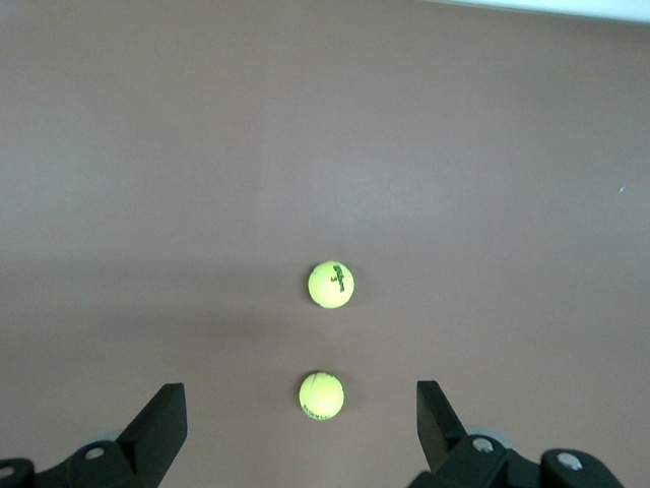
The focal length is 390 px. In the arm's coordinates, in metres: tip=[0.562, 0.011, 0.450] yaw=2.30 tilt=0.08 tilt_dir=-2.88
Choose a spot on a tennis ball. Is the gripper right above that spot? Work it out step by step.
Tennis ball: pixel (321, 395)
Where the gripper would land: (307, 271)
Offset right in the picture: about 0.017 m
Offset up in the picture: about -0.176 m
Picture right, in the arm's axes = (cos(yaw), sin(yaw)) = (cos(2.30), sin(2.30)) = (-0.666, 0.746)
Picture up, in the arm's axes = (-sin(yaw), cos(yaw)) = (-0.746, -0.666)
Move = offset right * picture right + offset up * picture up = 0.017 * (-0.666, 0.746) + (-0.176) * (-0.746, -0.666) = (0.120, 0.130) m
Goal = tip + move = (0.562, 0.011) + (0.120, 0.130) = (0.682, 0.141) m
Length of the move = sqrt(0.120^2 + 0.130^2) = 0.177 m
Lined up (within 0.02 m)? 0.177 >= 0.02, so no
